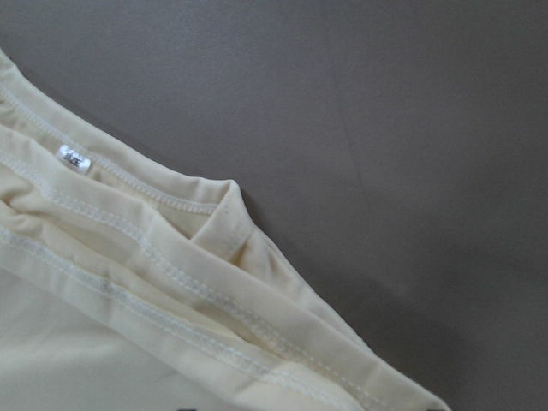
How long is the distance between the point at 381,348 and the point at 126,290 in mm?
111

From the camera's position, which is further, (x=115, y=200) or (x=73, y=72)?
(x=73, y=72)

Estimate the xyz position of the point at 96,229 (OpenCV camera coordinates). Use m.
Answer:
(-0.083, 0.011, 0.183)

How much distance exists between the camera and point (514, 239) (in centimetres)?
15.4

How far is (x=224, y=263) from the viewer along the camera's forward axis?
0.537 feet

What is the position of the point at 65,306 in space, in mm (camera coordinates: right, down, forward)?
(-98, 48, 185)

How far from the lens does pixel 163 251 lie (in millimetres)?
169

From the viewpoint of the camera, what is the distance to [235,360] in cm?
16.0

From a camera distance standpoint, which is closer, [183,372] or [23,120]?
[183,372]

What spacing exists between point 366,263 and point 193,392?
0.092m

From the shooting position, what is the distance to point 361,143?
0.168 m

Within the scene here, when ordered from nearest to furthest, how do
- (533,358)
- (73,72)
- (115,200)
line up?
(533,358), (115,200), (73,72)

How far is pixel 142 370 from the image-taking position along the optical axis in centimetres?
17.2

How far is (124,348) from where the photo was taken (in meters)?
0.174

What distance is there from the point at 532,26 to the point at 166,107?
0.159 m

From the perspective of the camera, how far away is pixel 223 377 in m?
0.160

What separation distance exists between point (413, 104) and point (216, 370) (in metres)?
0.136

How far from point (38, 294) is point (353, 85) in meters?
0.176

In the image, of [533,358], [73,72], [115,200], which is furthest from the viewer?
[73,72]

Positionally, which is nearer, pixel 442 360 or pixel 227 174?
pixel 442 360

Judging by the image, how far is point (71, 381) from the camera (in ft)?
0.584

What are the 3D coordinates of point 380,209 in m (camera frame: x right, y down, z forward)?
(0.044, 0.002, 0.165)

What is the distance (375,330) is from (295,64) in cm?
12.0
